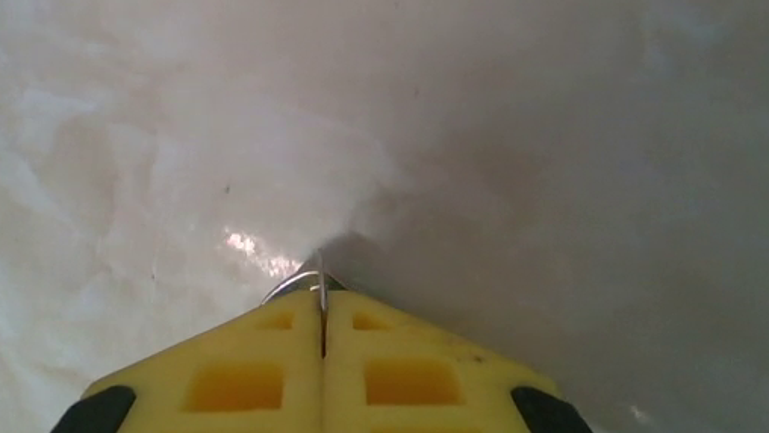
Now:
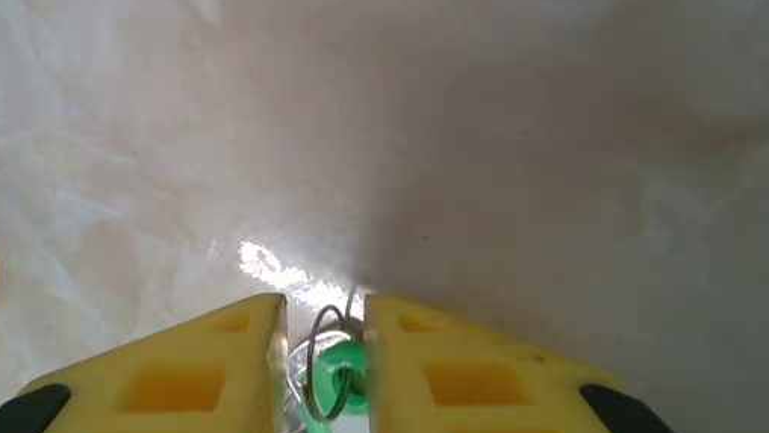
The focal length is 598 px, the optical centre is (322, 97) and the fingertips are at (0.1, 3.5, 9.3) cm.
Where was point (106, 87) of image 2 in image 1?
out of view
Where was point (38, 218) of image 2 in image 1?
[6, 124]
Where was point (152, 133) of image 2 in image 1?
[126, 15]
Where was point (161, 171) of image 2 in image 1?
[136, 55]
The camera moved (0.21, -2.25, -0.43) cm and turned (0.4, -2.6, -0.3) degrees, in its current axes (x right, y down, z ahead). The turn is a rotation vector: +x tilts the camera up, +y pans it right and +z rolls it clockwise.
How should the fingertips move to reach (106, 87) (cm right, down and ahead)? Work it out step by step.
Match in image 1: out of view, so can't triangulate
Depth by eye ~ 12.5 cm
Right of the camera = (x - centre x) * depth / focal length = (106 - 322) * 12.5 / 598 = -4.5 cm
Down from the camera = (y - centre y) * depth / focal length = (87 - 97) * 12.5 / 598 = -0.2 cm
Offset = (right, down, depth) - fingertips = (-4.5, -0.2, 12.5) - (0.1, 3.5, 9.3) = (-4.6, -3.7, 3.2) cm
Between the fingers? no
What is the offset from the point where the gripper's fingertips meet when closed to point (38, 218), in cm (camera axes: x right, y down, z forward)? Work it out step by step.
Match in image 1: (6, 124)
Lens distortion: small
Without the rotation = (6, 124) rotated by (-0.4, 2.6, 0.3) degrees = (40, 126)
Shift in y = 126 - 218 = -92 px
Pixels from centre = 126 - 97 = 29 px
Depth = (focal length * move down - pixels from centre * move ahead) / shift = (598 * (-2.25) - 29 * (-0.43)) / (-92) = (-1345.5 - (-12.47)) / (-92) = -1333.03 / (-92) = 14.5 cm
Right of the camera = (x - centre x) * depth / focal length = (38 - 322) * 14.5 / 598 = -6.9 cm
Down from the camera = (y - centre y) * depth / focal length = (218 - 97) * 14.5 / 598 = 2.9 cm
Offset = (right, down, depth) - fingertips = (-6.9, 2.9, 14.5) - (0.1, 3.5, 9.3) = (-7.0, -0.6, 5.2) cm
Between the fingers? no
